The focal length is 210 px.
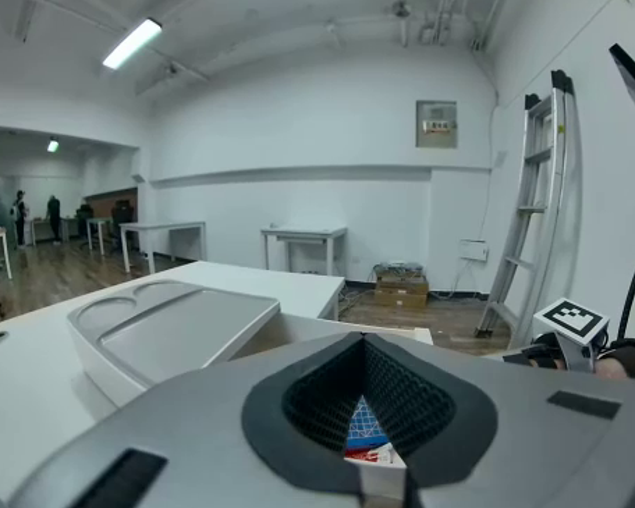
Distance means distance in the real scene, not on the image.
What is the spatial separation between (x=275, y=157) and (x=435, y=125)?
6.300 ft

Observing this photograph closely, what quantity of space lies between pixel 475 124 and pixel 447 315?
6.699 ft

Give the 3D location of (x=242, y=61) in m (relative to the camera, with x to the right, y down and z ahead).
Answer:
(-1.213, -2.678, 2.330)

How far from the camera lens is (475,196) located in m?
1.766

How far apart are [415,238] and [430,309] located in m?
0.800

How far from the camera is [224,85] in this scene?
2.552m

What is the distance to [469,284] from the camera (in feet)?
6.477

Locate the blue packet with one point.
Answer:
(362,423)

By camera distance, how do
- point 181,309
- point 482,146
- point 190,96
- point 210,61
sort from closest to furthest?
point 181,309 → point 482,146 → point 210,61 → point 190,96

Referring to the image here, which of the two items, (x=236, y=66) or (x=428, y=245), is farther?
(x=236, y=66)

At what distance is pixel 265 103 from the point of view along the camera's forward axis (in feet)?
7.841

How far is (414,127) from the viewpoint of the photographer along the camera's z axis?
1.842 meters

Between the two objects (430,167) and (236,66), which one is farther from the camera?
(236,66)

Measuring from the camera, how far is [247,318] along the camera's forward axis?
24.9 cm

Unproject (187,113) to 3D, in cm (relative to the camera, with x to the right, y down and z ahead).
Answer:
(-225.6, -221.3, 289.0)

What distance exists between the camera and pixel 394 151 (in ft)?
6.490

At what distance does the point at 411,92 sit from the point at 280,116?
1.600 metres

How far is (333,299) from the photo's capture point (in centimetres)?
53.5

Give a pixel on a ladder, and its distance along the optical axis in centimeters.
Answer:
(534, 198), 95.0 centimeters
